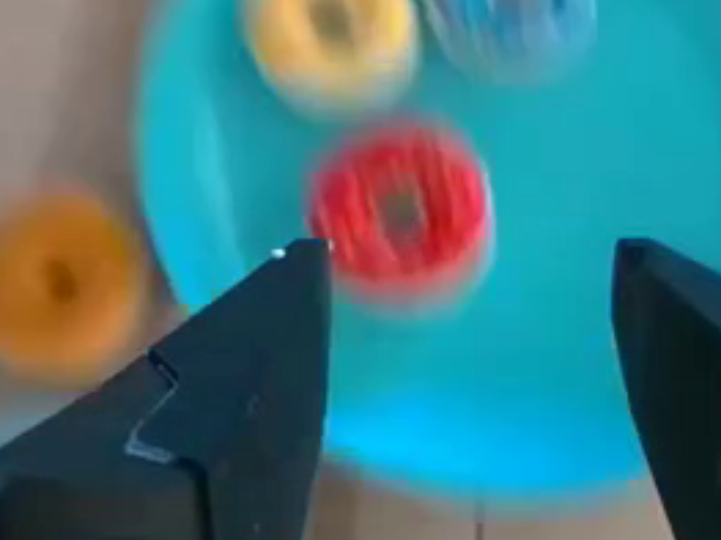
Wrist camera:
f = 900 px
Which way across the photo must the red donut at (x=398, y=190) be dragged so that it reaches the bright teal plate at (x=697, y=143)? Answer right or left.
Right.
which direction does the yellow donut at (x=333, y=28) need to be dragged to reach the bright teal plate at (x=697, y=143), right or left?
Right.
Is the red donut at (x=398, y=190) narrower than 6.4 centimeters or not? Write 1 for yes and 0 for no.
1
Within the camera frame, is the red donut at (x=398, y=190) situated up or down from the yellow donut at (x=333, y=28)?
Down.
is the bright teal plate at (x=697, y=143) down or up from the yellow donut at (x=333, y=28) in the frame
Down.
